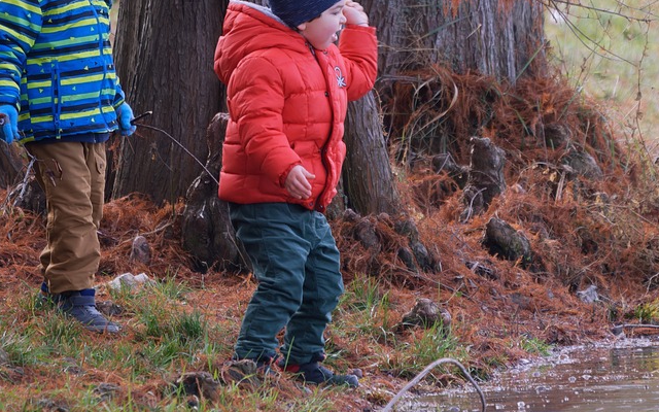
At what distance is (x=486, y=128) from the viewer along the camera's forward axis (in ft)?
67.8

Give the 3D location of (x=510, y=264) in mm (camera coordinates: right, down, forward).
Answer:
(1013, 326, 17990)

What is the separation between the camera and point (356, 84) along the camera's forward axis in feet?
47.1

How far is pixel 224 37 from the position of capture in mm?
13878

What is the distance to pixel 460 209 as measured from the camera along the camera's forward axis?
19047mm

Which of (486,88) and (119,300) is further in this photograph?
(486,88)

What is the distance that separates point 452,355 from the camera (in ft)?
48.8

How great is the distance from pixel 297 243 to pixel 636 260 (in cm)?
605

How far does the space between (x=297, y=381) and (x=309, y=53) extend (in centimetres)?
140

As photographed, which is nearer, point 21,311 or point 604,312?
point 21,311

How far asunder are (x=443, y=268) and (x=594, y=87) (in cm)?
1168

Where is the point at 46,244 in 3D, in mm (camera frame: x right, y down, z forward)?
(-1426, 195, 16283)

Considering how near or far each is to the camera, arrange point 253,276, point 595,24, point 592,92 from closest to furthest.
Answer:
point 253,276 < point 592,92 < point 595,24

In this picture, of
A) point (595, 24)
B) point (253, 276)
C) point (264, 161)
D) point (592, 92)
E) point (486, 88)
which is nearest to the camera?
point (264, 161)

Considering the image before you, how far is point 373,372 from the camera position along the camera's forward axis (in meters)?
14.4

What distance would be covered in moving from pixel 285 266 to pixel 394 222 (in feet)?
12.6

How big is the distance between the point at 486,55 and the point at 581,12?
13736 millimetres

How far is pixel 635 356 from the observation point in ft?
52.2

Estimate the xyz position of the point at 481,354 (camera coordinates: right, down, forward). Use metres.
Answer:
(0.73, 0.71, 15.34)

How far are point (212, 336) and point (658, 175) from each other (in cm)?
714

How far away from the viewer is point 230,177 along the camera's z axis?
13462 mm

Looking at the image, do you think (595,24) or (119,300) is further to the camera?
(595,24)

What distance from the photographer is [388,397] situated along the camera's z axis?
546 inches
